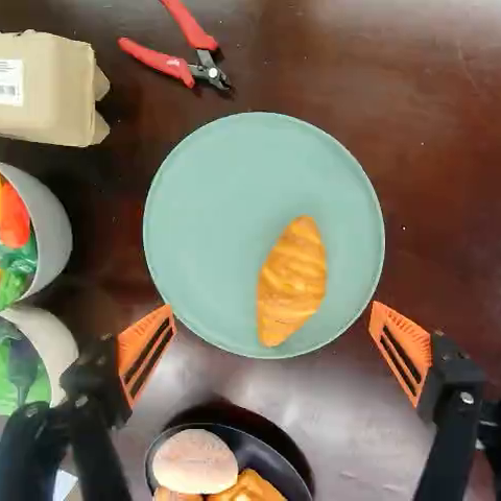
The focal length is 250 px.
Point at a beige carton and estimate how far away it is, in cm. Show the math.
Position in the image: (31, 88)
Edge pixels: (33, 141), (36, 32)
Apparent span = √((36 − 33)² + (141 − 32)²) = 109 px
True span ≈ 9.6 cm
Depth = focal length × true span ÷ apparent span = 250 × 9.6 ÷ 109 = 22.0 cm
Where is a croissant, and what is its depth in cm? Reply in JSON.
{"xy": [292, 283], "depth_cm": 23.1}
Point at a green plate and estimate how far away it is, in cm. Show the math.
Position in the image: (206, 197)
Edge pixels: (263, 113), (263, 358)
Apparent span = 358 − 113 = 245 px
True span ≈ 25.7 cm
Depth = focal length × true span ÷ apparent span = 250 × 25.7 ÷ 245 = 26.2 cm
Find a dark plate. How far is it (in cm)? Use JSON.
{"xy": [292, 471], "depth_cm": 32.6}
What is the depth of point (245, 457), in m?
0.34
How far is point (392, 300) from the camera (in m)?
0.26
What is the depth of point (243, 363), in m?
0.32
